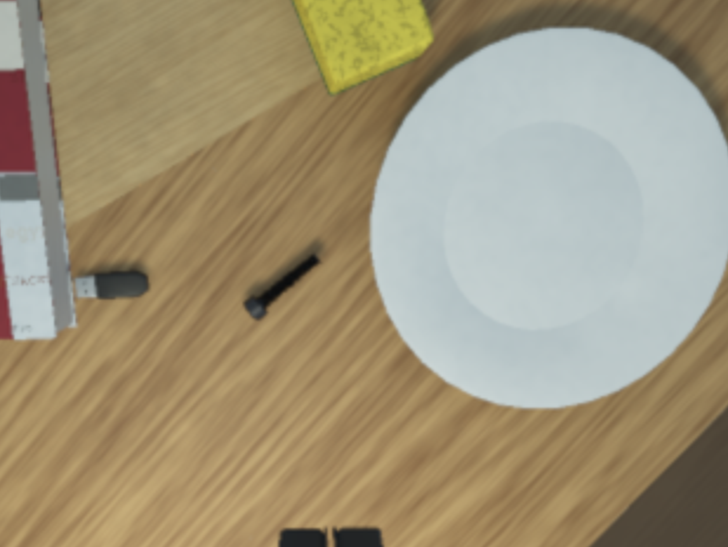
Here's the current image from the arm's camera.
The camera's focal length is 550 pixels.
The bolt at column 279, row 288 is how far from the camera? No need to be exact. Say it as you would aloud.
thirty-three centimetres
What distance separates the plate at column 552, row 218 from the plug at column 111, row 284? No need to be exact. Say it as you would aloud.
twenty-seven centimetres
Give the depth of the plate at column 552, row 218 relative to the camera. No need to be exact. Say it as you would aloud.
thirty-six centimetres
